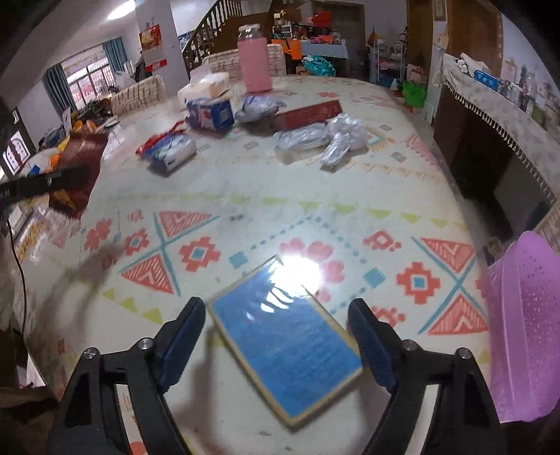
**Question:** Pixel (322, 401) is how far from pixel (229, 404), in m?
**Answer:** Around 0.055 metres.

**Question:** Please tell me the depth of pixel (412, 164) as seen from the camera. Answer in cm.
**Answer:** 20.8 centimetres.

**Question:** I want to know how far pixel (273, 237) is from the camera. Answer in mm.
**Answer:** I'd estimate 166 millimetres.

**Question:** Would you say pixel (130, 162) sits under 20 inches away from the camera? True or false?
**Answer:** true

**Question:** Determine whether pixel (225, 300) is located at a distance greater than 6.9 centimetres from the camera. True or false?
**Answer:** true

